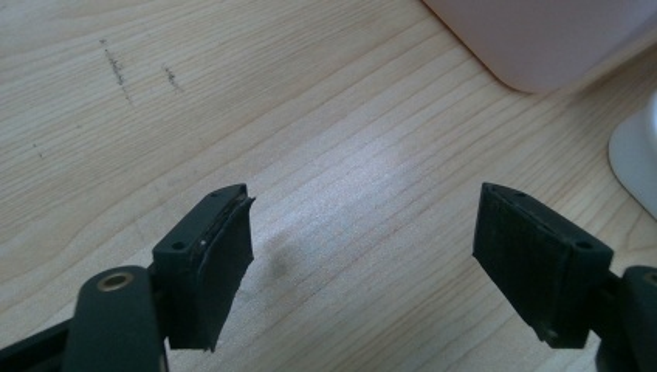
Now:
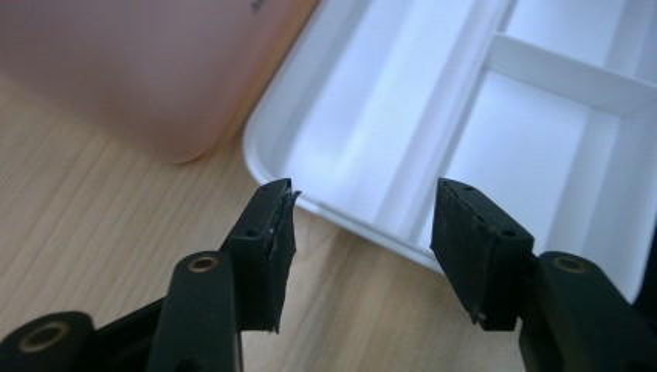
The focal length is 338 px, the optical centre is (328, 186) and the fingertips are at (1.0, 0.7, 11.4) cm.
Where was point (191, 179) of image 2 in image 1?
[515, 108]
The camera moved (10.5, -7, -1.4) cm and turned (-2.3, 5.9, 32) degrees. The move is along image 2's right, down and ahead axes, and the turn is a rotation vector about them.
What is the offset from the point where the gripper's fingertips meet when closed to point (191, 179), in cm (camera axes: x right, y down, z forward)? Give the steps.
Same point in image 1: (515, 108)
Lens distortion: small
With the camera's turn undone = (515, 108) rotated by (2.3, -5.9, -32) degrees = (406, 22)
Parallax in x = 406 − 191 = 215 px
Pixels from centre = 406 − 328 = 78 px
Depth = (focal length × move right − pixels from centre × move ahead) ÷ parallax = (338 × 10.5 − 78 × (-1.4)) ÷ 215 = (3549 − (-109.2)) ÷ 215 = 3658.2 ÷ 215 = 17.0 cm
Right of the camera = (x − centre x) × depth ÷ focal length = (191 − 328) × 17.0 ÷ 338 = -6.9 cm
Down from the camera = (y − centre y) × depth ÷ focal length = (179 − 186) × 17.0 ÷ 338 = -0.4 cm
From the fingertips = (right, down, depth) − fingertips = (-6.9, -0.4, 17.0) − (1.0, 0.7, 11.4) = (-7.9, -1.1, 5.6) cm
Would the fingertips close on that exact spot? no
